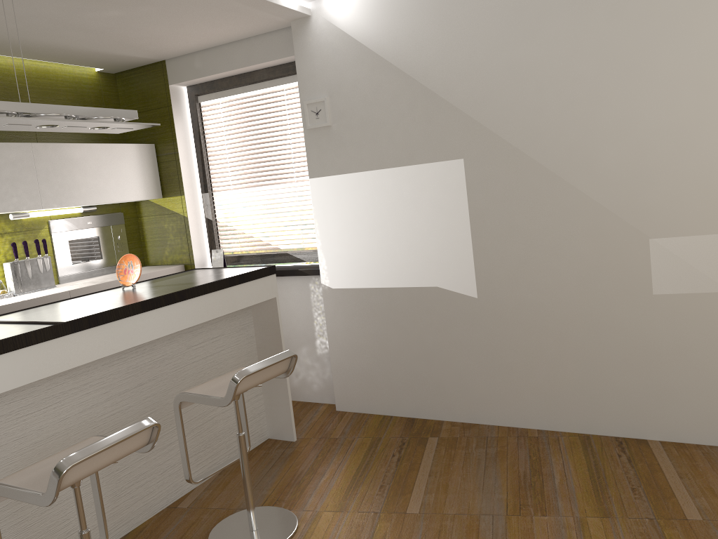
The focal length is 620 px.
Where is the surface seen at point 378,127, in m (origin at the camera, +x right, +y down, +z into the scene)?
(0.12, -0.89, 3.91)

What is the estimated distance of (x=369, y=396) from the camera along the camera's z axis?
427 cm

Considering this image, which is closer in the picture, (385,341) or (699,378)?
(699,378)

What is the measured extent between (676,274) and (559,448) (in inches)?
44.6

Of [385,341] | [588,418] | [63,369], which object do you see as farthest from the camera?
[385,341]

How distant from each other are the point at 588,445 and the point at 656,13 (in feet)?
7.50

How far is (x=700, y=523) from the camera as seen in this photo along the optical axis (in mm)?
2627

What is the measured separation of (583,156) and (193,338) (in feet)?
7.77

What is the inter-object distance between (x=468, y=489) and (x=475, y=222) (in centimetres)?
151

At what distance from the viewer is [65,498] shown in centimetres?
277

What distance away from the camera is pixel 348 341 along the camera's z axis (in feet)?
14.0

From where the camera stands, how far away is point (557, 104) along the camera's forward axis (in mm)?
3379

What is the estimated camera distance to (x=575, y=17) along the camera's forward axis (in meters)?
3.26

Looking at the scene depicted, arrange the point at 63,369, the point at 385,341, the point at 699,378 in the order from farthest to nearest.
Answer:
the point at 385,341
the point at 699,378
the point at 63,369

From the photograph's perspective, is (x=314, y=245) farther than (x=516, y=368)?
Yes

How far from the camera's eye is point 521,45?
135 inches

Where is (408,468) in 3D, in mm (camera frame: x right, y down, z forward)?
(272, 1092, 3417)

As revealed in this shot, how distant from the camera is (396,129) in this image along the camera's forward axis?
3.85 meters

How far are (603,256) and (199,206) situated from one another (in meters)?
3.14

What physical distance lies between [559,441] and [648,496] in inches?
27.6

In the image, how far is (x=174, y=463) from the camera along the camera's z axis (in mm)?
3338

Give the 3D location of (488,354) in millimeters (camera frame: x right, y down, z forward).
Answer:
(793, 522, 3810)

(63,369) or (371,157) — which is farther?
(371,157)
